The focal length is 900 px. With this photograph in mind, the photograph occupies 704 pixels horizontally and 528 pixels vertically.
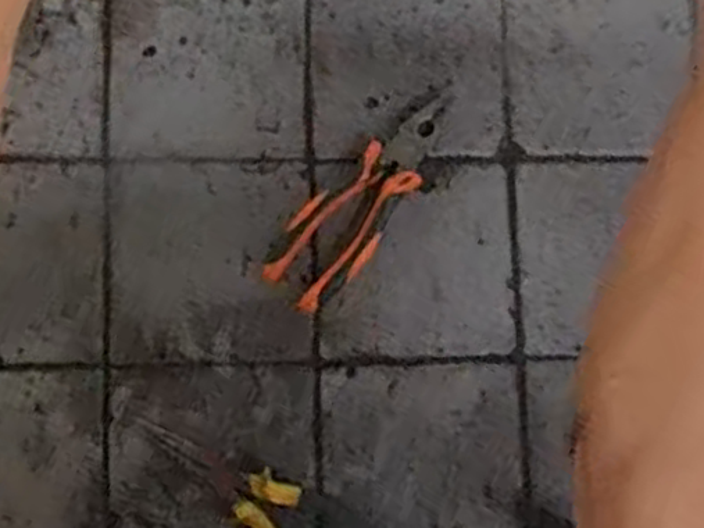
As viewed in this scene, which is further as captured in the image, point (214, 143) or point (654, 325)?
point (214, 143)

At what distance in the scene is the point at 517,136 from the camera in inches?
28.03

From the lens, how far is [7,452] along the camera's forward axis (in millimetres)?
650

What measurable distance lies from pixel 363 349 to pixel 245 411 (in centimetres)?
10.0

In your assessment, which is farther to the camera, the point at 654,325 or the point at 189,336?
the point at 189,336

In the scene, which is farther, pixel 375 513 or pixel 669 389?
pixel 375 513

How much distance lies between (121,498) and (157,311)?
0.138 metres

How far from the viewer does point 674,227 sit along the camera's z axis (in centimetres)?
27.3

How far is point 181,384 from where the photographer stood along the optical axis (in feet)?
2.196

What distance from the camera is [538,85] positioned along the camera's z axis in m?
0.717

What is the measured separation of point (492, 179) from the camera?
27.99 inches

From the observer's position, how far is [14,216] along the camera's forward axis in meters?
0.684

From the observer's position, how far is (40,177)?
68.8 cm

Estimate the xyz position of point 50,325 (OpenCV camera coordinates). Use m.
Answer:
(-0.226, 0.046, 0.668)

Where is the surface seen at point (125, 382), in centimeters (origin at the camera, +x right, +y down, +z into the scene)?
(-16.9, 8.9, 66.7)

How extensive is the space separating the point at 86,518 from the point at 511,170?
414mm

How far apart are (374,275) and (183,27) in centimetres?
24.7

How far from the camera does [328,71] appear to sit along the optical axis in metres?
0.708

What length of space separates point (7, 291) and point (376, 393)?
29.0 cm

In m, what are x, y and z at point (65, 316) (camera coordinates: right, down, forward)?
(-0.215, 0.039, 0.670)

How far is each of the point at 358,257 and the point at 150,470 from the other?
220 millimetres
